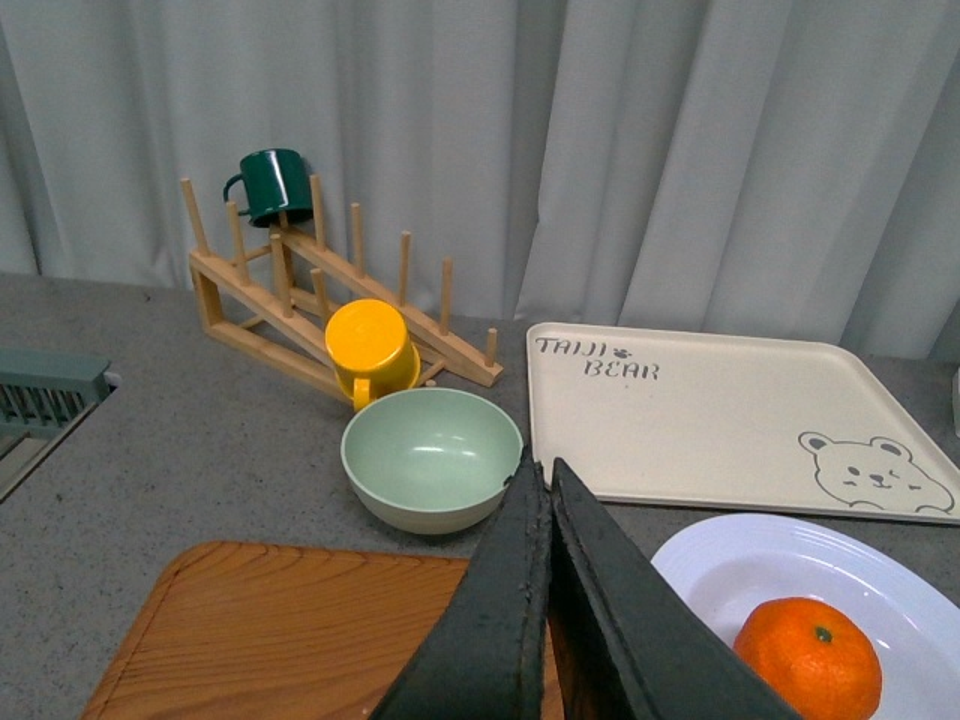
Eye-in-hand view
Aligning the claw with the orange at (809, 657) in the gripper's frame takes 163 mm to the right and 220 mm down.
The orange at (809, 657) lies ahead of the gripper tips, along the gripper axis, by 115 mm.
The plate at (720, 563) lies to the gripper's right.
For the fingertips to be even with the plate at (720, 563), the arm must advance 215 mm.
